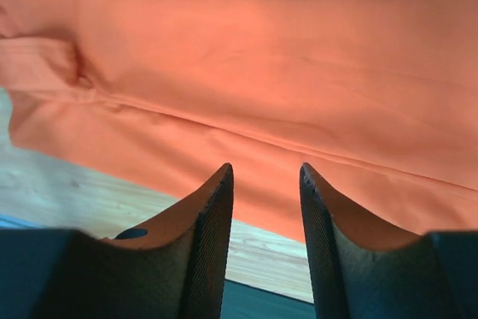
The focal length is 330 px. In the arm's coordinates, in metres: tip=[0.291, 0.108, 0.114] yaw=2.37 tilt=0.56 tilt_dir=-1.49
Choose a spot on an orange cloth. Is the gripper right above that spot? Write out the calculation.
Orange cloth: pixel (410, 96)
Where the gripper would land: (330, 88)
Gap right in the image ≈ 0.051 m
Gap up in the image ≈ 0.005 m, after correcting for the viewing angle (in raw pixels, the point is below the landing spot)
Image right, in the arm's axes = (cos(yaw), sin(yaw)) = (cos(2.37), sin(2.37)) = (-0.717, 0.697)
Image up, in the arm's axes = (-sin(yaw), cos(yaw)) = (-0.697, -0.717)
Move = gap right · image right + gap up · image up = 0.051 · (-0.717, 0.697) + 0.005 · (-0.697, -0.717) = (-0.040, 0.032) m
New position = tip + move = (0.291, 0.108) + (-0.040, 0.032) = (0.251, 0.140) m
Length of the move = √((-0.040)² + 0.032²) = 0.051 m
Lined up (within 0.02 m)? 0.051 ≥ 0.02, so no
